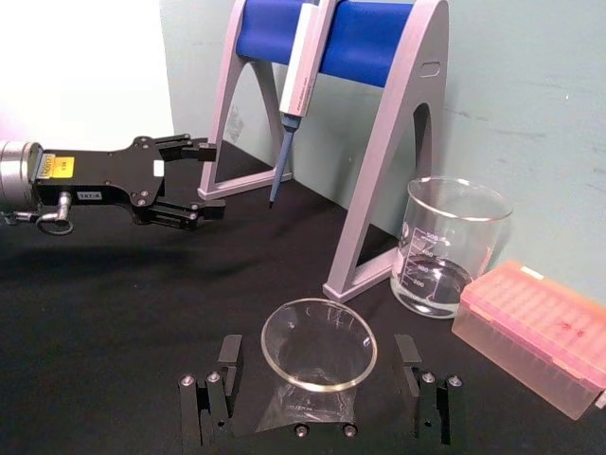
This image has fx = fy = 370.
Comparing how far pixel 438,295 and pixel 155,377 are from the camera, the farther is pixel 438,295.
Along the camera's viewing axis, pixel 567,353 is 276 millimetres out.
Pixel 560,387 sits 286 millimetres from the camera.
